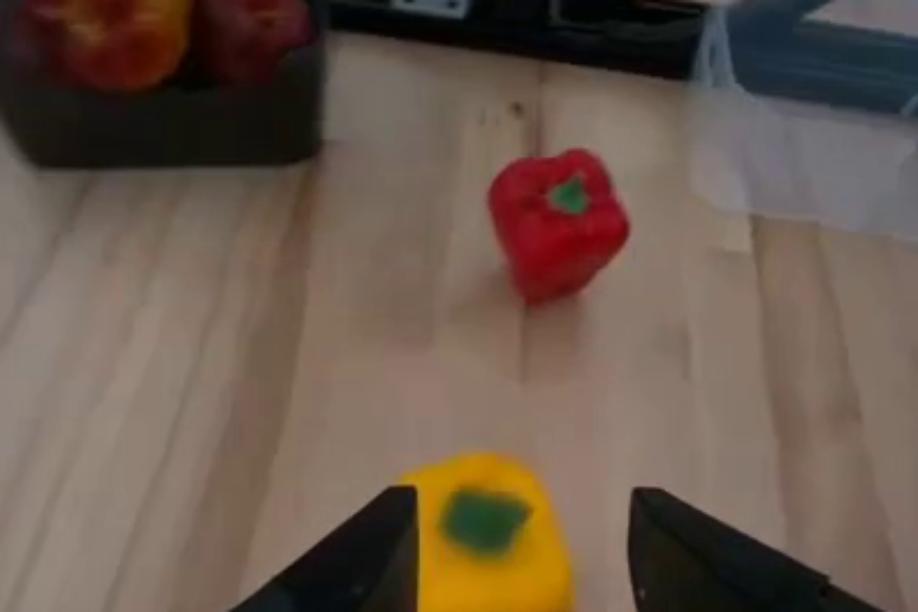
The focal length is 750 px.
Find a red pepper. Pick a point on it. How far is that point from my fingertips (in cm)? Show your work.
Where the fingertips would meet: at (533, 527), depth: about 11.0 cm
Red pepper: at (559, 216), depth: about 35.8 cm
Forward = object depth - fingertip depth = 35.8 - 11.0 = 24.8 cm
Right of the fingertips: about 3.6 cm
Down from the fingertips: about -10.5 cm
Straight-line distance = sqrt(forward^2 + right^2 + down^2) = sqrt(24.8^2 + 3.6^2 + (-10.5)^2) = 27.2 cm
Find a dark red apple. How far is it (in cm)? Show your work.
Position in the image: (256, 10)
Edge pixels: (202, 27), (311, 27)
Span in pixels = 311 - 202 = 109 px
Physical span: about 5.6 cm
Depth = focal length * physical span / span in pixels = 750 * 5.6 / 109 = 38.5 cm
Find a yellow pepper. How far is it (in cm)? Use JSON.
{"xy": [492, 550], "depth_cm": 25.9}
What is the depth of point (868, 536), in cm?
35.9
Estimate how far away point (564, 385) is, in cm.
38.7
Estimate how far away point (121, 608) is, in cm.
30.6
